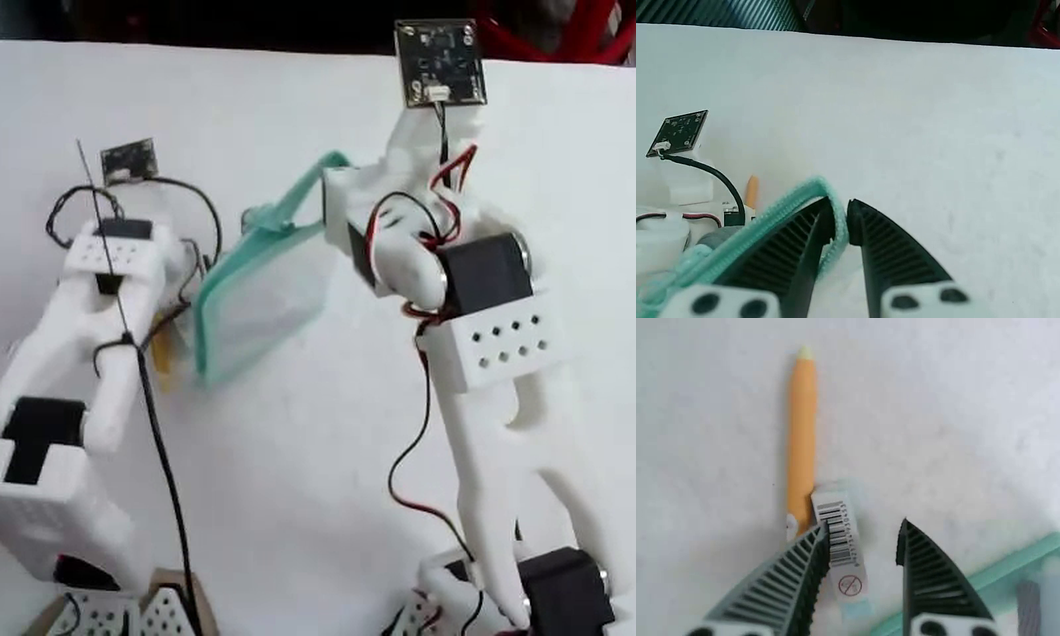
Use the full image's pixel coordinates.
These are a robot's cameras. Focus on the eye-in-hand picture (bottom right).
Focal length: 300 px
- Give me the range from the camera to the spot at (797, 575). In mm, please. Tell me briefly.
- The spot at (797, 575) is at a depth of 97 mm.
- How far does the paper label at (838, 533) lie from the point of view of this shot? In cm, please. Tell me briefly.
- Relative to the camera, the paper label at (838, 533) sits at a depth of 13.8 cm.
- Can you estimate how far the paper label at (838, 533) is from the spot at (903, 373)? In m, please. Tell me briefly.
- Between the spot at (903, 373) and the paper label at (838, 533), the distance is 0.076 m.
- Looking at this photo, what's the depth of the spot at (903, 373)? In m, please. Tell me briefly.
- From the lens, the spot at (903, 373) is about 0.131 m away.
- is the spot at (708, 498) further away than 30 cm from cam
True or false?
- False
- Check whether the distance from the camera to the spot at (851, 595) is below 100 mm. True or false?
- False
